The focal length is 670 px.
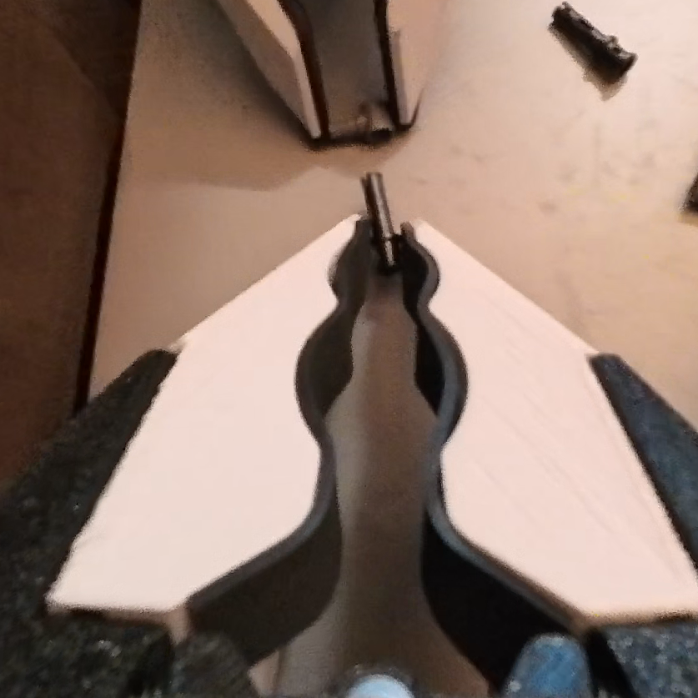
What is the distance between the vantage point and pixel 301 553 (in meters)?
0.072

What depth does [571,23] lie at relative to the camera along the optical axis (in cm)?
15.7

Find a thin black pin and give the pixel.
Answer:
(379, 206)

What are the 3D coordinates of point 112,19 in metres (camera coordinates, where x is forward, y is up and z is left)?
(0.203, 0.102, 0.072)

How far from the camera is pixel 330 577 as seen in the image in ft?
0.254

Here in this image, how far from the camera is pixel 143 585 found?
0.227ft

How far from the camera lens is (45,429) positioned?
160mm

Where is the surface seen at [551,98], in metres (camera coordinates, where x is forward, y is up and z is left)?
(0.159, 0.063, -0.051)

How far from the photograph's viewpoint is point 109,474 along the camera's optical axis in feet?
0.264

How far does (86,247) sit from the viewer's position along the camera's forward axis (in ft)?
0.551

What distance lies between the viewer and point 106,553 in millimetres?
72
